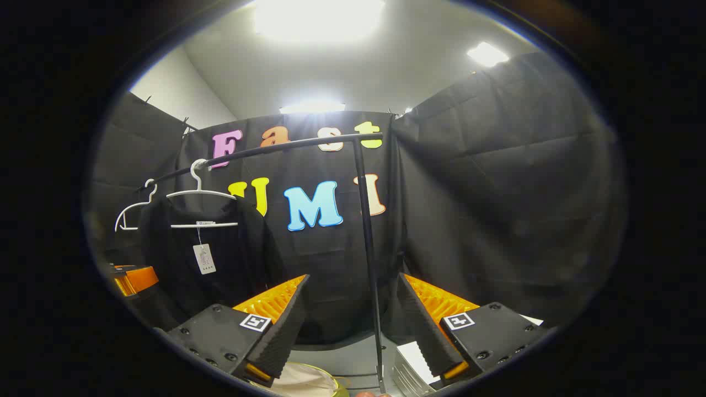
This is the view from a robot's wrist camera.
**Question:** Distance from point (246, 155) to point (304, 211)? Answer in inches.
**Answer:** 27.5

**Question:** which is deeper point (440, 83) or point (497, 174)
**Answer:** point (440, 83)

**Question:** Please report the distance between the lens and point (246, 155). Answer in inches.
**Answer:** 13.2

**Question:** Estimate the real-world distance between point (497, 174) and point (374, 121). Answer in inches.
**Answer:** 42.4

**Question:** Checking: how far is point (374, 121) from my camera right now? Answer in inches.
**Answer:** 50.8

